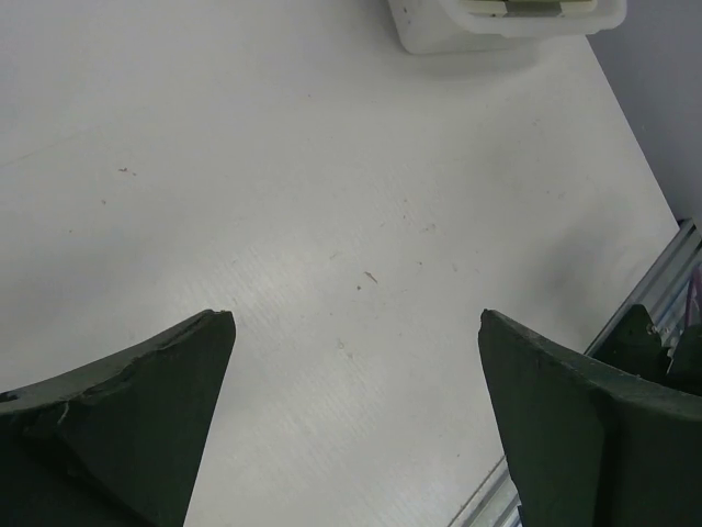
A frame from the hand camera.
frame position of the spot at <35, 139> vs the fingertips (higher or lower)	higher
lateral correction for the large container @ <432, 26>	right
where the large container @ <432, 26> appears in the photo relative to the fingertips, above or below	above
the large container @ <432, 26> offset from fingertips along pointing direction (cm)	31.4
